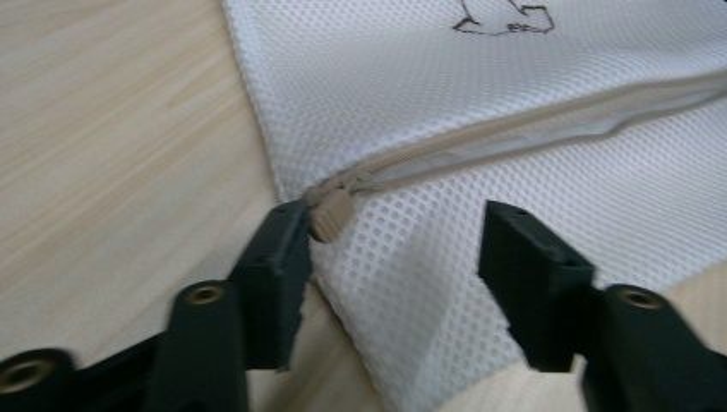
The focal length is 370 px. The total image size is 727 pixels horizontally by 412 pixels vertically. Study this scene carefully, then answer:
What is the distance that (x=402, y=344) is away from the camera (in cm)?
9.7

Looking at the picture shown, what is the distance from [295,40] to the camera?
0.168 metres

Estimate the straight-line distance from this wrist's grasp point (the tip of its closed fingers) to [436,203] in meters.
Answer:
0.015

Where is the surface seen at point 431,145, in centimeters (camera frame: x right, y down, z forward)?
(2.1, -1.9, 11.4)

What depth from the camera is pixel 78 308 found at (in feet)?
0.351

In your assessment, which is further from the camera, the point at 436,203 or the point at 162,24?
the point at 162,24

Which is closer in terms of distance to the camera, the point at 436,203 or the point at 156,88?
the point at 436,203

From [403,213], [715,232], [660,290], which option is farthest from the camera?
[715,232]

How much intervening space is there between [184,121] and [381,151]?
86 millimetres

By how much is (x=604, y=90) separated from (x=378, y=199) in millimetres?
110

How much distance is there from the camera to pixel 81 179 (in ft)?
0.410

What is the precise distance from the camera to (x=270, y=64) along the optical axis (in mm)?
158

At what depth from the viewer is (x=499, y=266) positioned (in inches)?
3.42

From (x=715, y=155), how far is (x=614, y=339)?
0.174 metres

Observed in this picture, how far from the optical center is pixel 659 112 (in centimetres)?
17.0

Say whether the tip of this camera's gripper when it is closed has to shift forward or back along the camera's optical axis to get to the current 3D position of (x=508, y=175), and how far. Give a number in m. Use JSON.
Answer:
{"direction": "forward", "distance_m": 0.024}

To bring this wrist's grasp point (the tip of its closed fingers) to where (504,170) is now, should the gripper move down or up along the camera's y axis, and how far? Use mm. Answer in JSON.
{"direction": "up", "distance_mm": 19}

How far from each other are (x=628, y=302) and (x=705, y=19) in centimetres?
23.8

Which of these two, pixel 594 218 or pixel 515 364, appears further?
pixel 594 218

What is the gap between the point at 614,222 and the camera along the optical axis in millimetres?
148

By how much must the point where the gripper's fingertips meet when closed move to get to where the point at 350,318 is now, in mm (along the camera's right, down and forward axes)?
(-14, 28, 2)

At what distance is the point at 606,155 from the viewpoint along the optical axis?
6.31 inches

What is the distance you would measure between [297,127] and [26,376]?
0.339 ft

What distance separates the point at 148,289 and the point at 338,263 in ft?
0.200

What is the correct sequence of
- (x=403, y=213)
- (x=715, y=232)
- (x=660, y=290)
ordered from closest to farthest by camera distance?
(x=403, y=213)
(x=660, y=290)
(x=715, y=232)

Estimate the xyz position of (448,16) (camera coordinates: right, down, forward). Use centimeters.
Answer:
(4.5, -9.9, 19.4)

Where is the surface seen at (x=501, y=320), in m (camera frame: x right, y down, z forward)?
(0.039, 0.032, 0.103)
